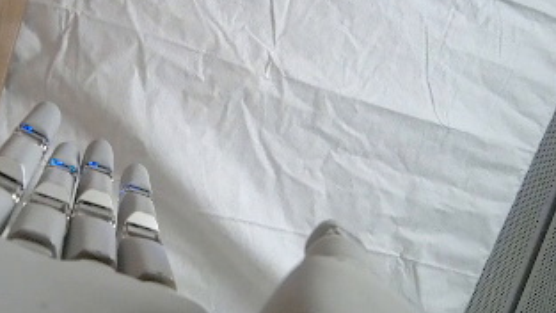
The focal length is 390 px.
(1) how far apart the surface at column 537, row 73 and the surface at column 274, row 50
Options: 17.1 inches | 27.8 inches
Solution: 17.1 inches
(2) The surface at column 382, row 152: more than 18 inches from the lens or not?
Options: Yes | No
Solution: Yes
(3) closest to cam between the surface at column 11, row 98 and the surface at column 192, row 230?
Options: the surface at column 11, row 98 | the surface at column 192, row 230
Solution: the surface at column 11, row 98
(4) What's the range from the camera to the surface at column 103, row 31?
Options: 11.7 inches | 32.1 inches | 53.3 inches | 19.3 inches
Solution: 19.3 inches
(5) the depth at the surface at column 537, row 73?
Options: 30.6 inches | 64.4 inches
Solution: 30.6 inches
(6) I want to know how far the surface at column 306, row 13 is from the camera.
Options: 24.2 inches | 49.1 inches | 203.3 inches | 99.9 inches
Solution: 24.2 inches
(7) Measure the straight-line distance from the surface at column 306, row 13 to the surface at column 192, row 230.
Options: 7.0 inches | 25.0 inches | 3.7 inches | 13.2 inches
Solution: 13.2 inches
